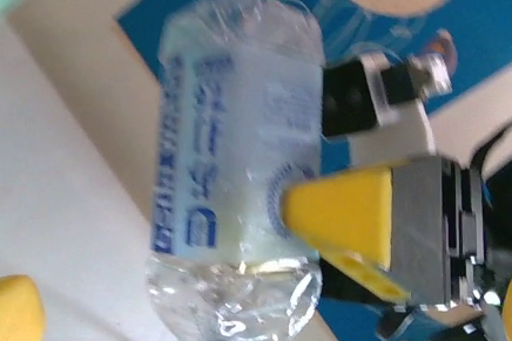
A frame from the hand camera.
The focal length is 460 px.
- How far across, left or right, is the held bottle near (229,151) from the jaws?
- Left 14 mm
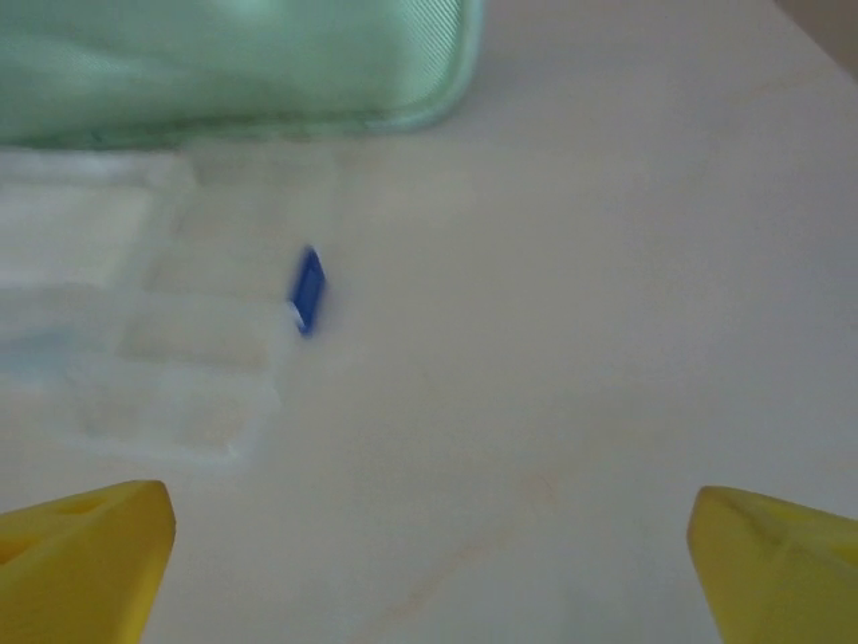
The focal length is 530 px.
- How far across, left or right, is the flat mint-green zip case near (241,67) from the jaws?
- Left 77 mm
